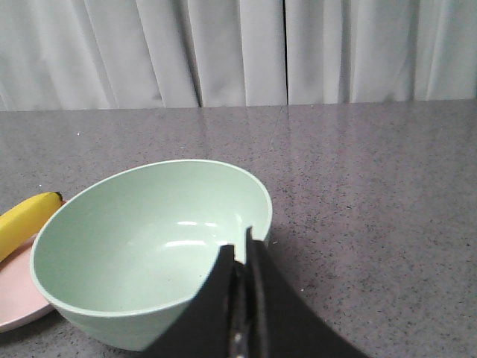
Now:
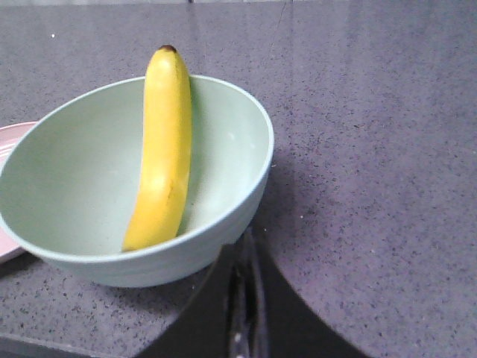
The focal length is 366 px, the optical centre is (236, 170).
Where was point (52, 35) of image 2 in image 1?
[77, 134]
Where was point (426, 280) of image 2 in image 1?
[422, 347]
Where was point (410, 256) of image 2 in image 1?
[405, 326]
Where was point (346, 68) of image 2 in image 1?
[337, 158]
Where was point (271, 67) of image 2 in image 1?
[271, 158]
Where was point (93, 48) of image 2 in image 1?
[113, 144]
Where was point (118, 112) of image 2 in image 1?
[137, 194]
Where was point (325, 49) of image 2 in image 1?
[318, 142]
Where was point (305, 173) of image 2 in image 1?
[304, 249]
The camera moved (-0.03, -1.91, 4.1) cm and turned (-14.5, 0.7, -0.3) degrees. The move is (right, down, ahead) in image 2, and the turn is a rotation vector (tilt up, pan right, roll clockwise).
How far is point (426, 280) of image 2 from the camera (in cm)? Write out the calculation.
Match in image 1: (422, 347)
Lens distortion: small
Corrected for the turn = (422, 347) rotated by (14.5, -0.7, 0.3) degrees = (401, 243)
Disparity in y = 243 - 280 = -37 px
Pixels from centre = 243 - 170 = 73 px
Depth = (focal length * move down - pixels from centre * move ahead) / disparity = (366 * (-1.91) - 73 * 4.1) / (-37) = (-699.06 - 299.3) / (-37) = -998.36 / (-37) = 27.0 cm
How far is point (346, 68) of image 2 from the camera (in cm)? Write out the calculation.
Match in image 1: (337, 158)
Lens distortion: small
Corrected for the turn = (337, 158) rotated by (14.5, -0.7, 0.3) degrees = (337, 63)
Disparity in x = 337 - 346 = -9 px, too small to triangulate
Depth ≈ 49.4 cm
